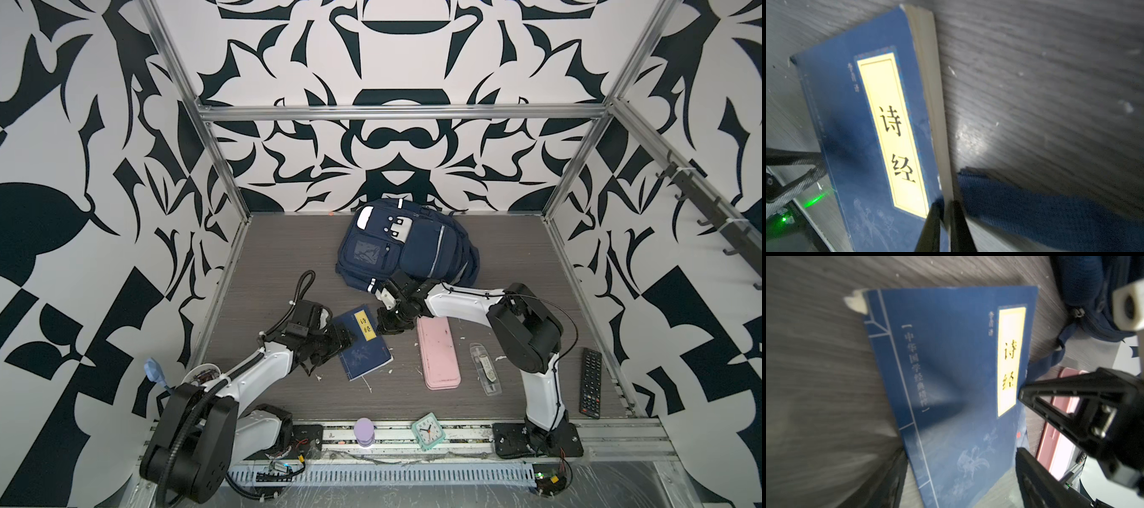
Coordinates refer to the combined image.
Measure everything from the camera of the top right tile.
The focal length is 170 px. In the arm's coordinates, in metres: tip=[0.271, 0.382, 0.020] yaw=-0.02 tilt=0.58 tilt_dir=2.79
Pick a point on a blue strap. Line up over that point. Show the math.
Blue strap: pixel (1053, 217)
Going straight down, the gripper lands at: (954, 204)
Offset right in the picture ≈ 0.048 m
Offset up in the picture ≈ 0.018 m (measured in the arm's xy plane; from this camera angle, the point appears below the landing spot)
Picture right, in the arm's axes = (cos(yaw), sin(yaw)) = (cos(-0.02), sin(-0.02)) = (1.000, -0.020)
Picture up, in the arm's axes = (-sin(yaw), cos(yaw)) = (0.020, 1.000)
Move = offset right * picture right + offset up * picture up = 0.048 * (1.000, -0.020) + 0.018 * (0.020, 1.000) = (0.048, 0.017) m
Goal = tip + move = (0.271, 0.382) + (0.048, 0.017) = (0.319, 0.399) m
Length of the move = sqrt(0.048^2 + 0.017^2) = 0.051 m
Already lined up (within 0.02 m)? 0.051 >= 0.02, so no
